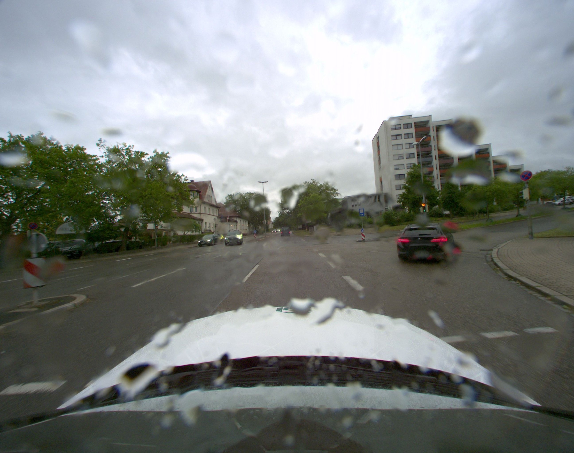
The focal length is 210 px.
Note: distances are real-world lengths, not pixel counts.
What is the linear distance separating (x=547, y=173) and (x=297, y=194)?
46158 millimetres

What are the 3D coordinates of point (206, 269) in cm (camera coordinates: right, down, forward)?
(-346, 180, 876)

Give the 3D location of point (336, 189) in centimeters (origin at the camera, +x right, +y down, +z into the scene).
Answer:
(1652, -1314, 7875)

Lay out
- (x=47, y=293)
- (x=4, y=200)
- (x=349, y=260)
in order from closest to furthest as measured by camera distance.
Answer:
(x=47, y=293)
(x=349, y=260)
(x=4, y=200)

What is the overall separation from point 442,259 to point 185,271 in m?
9.78

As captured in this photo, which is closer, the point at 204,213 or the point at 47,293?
the point at 47,293

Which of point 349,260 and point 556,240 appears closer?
point 349,260

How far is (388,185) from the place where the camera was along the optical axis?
56077mm

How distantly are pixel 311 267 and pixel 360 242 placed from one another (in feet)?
42.3

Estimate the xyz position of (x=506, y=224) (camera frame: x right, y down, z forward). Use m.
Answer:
(25.15, -0.09, 25.05)

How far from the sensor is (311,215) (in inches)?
1930

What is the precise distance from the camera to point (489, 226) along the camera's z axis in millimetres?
25168

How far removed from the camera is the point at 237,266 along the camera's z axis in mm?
9273

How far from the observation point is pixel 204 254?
610 inches

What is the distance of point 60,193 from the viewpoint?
59.2 ft

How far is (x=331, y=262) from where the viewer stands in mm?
9208

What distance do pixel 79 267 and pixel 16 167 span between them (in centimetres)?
2476

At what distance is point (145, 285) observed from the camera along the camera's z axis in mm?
6391

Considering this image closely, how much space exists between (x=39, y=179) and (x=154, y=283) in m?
24.0

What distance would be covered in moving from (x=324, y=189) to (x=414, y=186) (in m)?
41.9

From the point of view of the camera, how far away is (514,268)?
20.7 feet

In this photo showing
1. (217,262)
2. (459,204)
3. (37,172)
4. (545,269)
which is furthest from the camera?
(459,204)

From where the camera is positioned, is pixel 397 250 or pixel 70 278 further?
pixel 397 250
